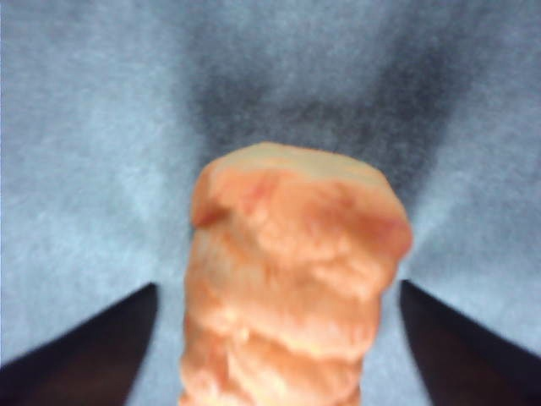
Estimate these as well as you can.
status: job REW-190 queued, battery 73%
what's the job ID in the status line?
REW-190

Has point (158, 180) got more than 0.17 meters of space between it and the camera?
no

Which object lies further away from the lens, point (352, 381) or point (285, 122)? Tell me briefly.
Point (285, 122) is farther.

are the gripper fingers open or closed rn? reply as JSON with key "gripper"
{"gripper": "open"}

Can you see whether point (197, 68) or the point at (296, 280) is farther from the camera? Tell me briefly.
Point (197, 68).

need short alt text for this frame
Lumpy orange object on a blue-grey surface

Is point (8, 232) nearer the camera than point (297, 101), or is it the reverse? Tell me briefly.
Point (297, 101) is nearer.

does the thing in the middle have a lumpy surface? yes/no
yes, it's lumpy

